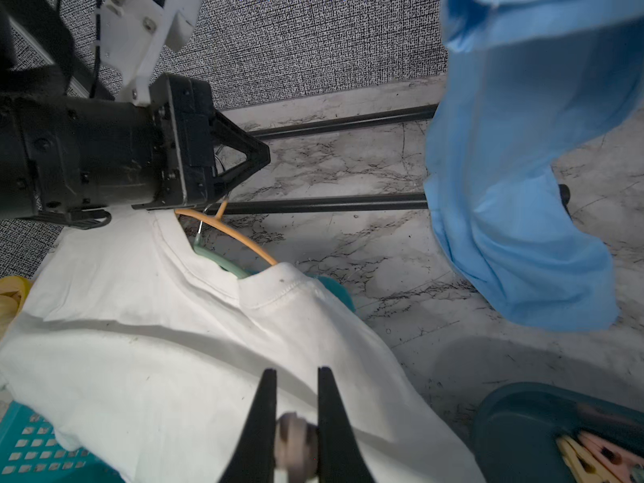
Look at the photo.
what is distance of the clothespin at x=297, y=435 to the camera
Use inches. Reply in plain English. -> Seen from the camera, the clothespin at x=297, y=435 lies at a depth of 2.9 in.
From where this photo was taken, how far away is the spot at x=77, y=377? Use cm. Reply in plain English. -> In this image, the depth of the spot at x=77, y=377 is roughly 21.8 cm.
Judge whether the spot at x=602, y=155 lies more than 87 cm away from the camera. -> No
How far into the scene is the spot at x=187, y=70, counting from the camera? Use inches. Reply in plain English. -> Along the camera's viewing axis, the spot at x=187, y=70 is 23.1 in out.
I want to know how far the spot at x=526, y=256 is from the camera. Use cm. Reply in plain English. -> In this image, the depth of the spot at x=526, y=256 is roughly 26.5 cm.
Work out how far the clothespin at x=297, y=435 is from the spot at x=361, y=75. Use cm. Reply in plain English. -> A straight line from the clothespin at x=297, y=435 to the spot at x=361, y=75 would be 56.2 cm long.
